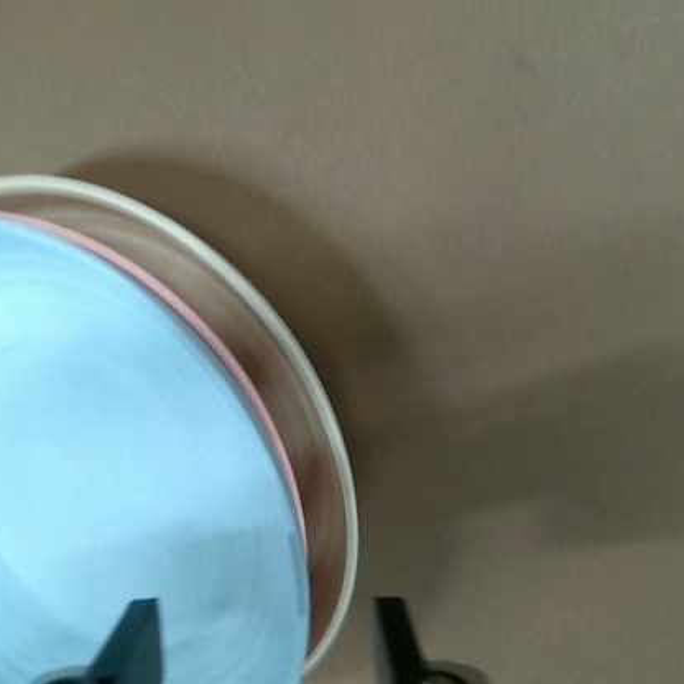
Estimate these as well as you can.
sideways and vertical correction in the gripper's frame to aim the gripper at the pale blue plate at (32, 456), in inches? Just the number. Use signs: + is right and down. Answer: (-3.2, -1.3)
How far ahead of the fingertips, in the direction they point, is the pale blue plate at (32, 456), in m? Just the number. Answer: 0.055
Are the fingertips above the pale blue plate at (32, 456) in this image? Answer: no
